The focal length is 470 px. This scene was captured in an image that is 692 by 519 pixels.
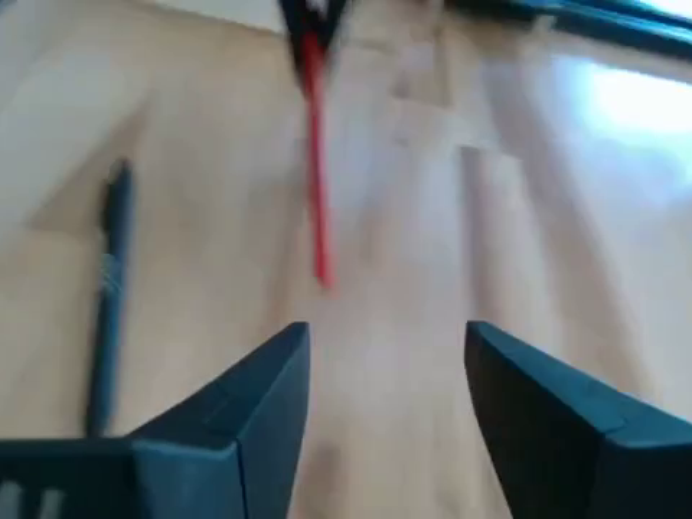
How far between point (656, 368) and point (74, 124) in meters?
0.325

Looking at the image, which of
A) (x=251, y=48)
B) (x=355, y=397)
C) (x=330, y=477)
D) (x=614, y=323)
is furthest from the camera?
(x=251, y=48)

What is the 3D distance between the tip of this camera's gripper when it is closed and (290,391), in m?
0.033

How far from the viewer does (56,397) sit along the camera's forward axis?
168 millimetres

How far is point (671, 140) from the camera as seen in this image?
0.356 meters

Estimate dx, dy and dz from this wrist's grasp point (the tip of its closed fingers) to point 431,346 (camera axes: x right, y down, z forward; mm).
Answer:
(27, 20, 99)

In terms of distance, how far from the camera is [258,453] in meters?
0.067

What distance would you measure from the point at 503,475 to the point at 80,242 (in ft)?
0.652

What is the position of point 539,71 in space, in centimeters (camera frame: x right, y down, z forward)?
(16.2, -15.7, 38.7)

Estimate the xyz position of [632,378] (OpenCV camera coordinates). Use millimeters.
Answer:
(134, 56, 216)

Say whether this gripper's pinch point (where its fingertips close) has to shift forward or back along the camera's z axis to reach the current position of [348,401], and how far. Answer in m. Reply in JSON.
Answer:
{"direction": "forward", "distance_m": 0.076}

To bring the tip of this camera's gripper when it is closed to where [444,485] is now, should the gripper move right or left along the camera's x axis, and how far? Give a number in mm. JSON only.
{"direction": "right", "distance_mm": 25}

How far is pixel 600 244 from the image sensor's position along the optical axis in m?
0.269

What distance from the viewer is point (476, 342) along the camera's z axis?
9.9 centimetres

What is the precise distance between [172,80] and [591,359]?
0.939ft

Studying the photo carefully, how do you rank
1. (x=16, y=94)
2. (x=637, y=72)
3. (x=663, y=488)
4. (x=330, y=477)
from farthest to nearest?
(x=637, y=72)
(x=16, y=94)
(x=330, y=477)
(x=663, y=488)

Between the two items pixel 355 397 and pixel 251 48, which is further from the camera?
pixel 251 48

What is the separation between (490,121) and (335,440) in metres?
0.248

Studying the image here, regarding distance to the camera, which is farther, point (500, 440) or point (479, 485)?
point (479, 485)

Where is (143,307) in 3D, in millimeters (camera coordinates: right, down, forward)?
(-84, 20, 195)

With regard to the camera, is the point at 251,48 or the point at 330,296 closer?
the point at 330,296

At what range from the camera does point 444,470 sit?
0.175m

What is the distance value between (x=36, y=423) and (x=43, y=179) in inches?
4.84

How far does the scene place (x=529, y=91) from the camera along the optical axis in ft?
1.195

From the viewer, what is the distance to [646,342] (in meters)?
0.230

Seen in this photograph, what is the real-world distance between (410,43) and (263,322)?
282 mm

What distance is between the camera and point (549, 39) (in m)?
0.430
